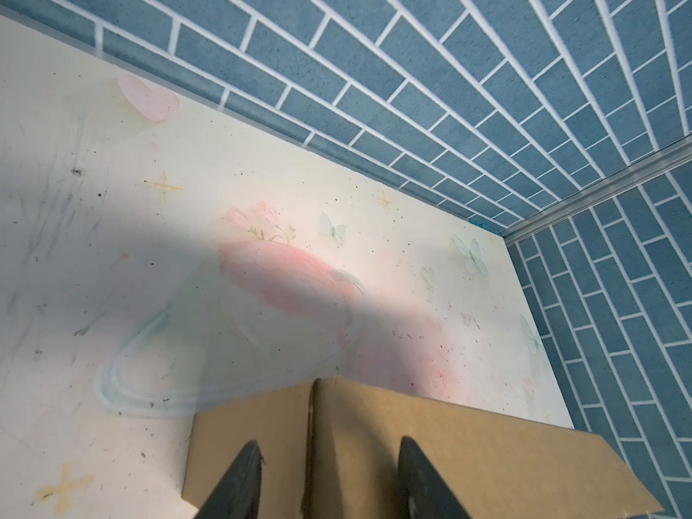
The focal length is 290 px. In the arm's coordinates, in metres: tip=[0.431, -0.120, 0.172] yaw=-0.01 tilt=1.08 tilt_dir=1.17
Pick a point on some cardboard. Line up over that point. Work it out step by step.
Cardboard: at (327, 427)
Going straight down, the gripper lands at: (323, 452)
Error right in the picture ≈ -0.001 m
Error up in the picture ≈ 0.006 m
Picture right, in the arm's axes = (cos(yaw), sin(yaw)) = (cos(-0.01), sin(-0.01)) = (1.000, -0.010)
Picture up, in the arm's axes = (-sin(yaw), cos(yaw)) = (0.010, 1.000)
Move = error right * picture right + error up * picture up = -0.001 * (1.000, -0.010) + 0.006 * (0.010, 1.000) = (-0.001, 0.006) m
New position = tip + move = (0.431, -0.120) + (-0.001, 0.006) = (0.430, -0.114) m
Length of the move = sqrt((-0.001)^2 + 0.006^2) = 0.006 m
Lined up to begin with (within 0.02 m)? 0.006 < 0.02, so yes
